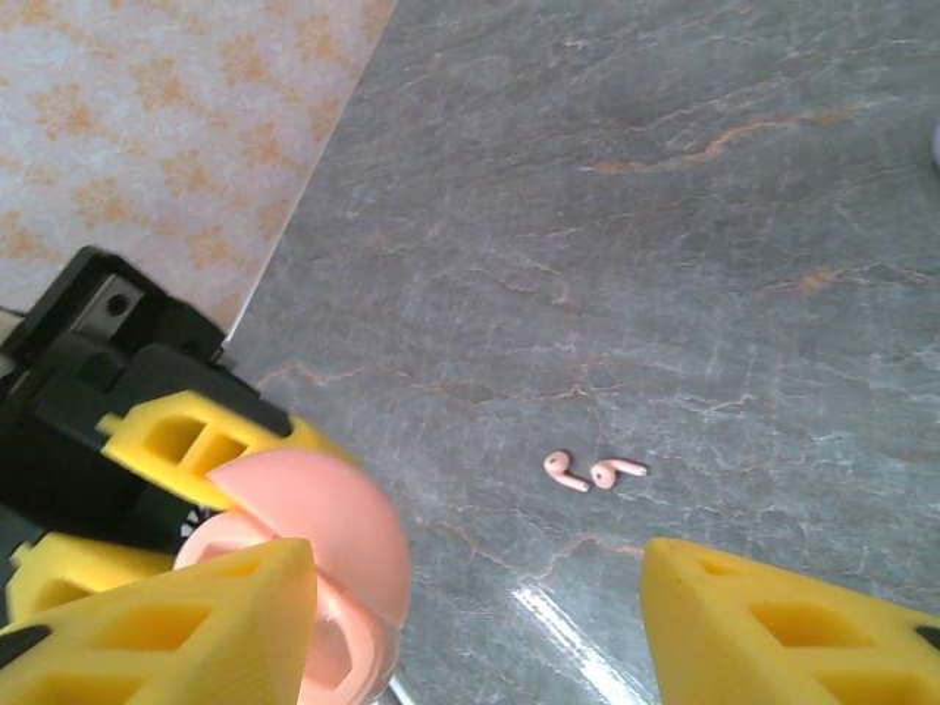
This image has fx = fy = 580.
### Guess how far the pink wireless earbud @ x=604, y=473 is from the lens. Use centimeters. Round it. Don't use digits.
thirty-four centimetres

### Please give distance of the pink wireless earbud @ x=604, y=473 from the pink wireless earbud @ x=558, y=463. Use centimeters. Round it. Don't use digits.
three centimetres

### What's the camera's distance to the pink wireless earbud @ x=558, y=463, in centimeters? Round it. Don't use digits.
thirty-six centimetres

